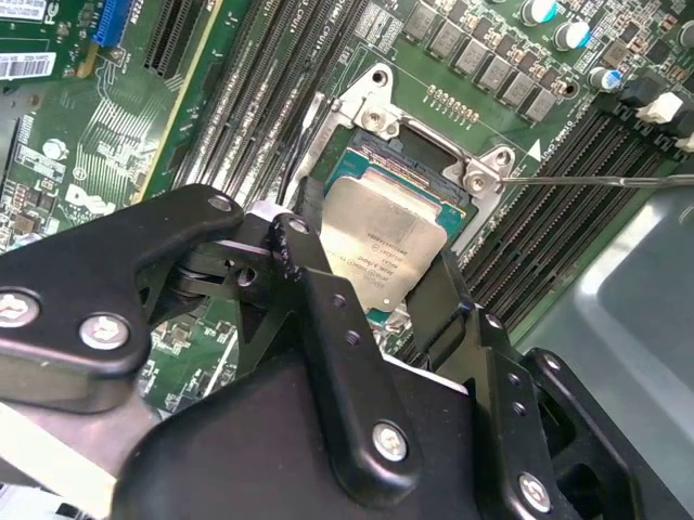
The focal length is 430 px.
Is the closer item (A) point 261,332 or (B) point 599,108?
(A) point 261,332

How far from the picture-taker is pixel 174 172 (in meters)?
0.158

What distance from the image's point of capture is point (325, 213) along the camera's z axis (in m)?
0.137

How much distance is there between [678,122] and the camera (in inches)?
5.67

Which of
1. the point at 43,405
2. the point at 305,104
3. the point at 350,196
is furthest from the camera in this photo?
the point at 305,104

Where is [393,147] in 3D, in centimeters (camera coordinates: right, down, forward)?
(1.8, -4.1, 16.1)

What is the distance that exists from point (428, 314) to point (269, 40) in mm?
107

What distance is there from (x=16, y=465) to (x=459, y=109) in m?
0.156

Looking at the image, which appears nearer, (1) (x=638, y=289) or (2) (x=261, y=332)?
(2) (x=261, y=332)

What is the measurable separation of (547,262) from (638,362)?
5.2cm

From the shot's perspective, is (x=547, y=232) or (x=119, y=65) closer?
(x=119, y=65)

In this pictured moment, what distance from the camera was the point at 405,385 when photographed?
84 millimetres

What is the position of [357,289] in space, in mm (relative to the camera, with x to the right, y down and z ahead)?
(4, 11, 149)

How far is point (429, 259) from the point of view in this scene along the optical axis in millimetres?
145

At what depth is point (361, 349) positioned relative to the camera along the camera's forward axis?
76mm

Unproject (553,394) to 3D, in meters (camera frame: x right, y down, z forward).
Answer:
(0.051, 0.033, 0.104)

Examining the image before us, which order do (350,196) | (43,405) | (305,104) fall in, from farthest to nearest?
(305,104), (350,196), (43,405)

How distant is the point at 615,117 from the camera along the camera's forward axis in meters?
0.156

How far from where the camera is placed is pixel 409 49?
149mm

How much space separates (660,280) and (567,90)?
0.079 m

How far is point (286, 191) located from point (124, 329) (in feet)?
0.376

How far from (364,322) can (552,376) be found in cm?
5.6

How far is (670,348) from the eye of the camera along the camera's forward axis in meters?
0.143
